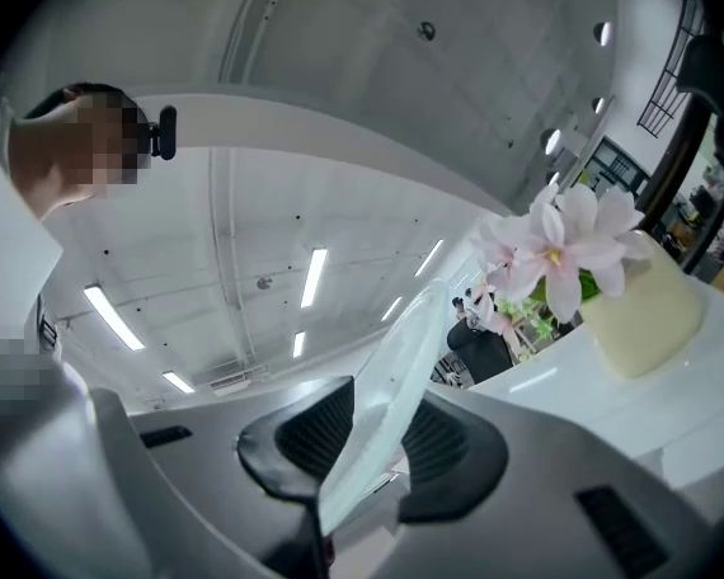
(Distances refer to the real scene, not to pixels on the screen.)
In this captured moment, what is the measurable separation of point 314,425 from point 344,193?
272.3 cm

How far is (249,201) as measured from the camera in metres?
1.90

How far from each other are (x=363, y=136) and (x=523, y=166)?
456.3 centimetres

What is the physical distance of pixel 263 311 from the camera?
3204mm

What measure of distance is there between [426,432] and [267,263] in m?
2.94

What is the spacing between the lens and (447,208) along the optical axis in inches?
137.94

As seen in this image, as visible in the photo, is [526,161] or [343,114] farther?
[526,161]

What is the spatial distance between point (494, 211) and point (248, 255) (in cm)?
382.6

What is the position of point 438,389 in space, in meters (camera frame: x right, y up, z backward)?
(0.037, -0.049, -0.084)

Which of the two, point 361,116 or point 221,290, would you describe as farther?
point 221,290

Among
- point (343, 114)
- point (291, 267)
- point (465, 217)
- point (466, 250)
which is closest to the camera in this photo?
point (343, 114)

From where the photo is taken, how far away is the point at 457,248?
478.0cm

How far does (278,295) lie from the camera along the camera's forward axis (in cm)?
312.6

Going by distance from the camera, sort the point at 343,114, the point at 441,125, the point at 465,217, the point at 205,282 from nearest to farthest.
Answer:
the point at 343,114, the point at 441,125, the point at 205,282, the point at 465,217

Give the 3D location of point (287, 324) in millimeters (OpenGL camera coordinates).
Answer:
(-1519, -713, -3793)

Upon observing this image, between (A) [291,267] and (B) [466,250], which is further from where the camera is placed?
(B) [466,250]

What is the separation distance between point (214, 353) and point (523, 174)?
7645 mm

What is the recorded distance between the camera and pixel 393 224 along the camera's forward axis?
3281 millimetres

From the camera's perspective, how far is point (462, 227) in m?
4.15

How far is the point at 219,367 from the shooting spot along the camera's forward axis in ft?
11.38

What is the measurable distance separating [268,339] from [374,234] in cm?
300.9

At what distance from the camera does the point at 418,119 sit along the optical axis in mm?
1634

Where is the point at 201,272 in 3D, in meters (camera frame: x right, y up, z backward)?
(-2.088, 0.213, -2.117)
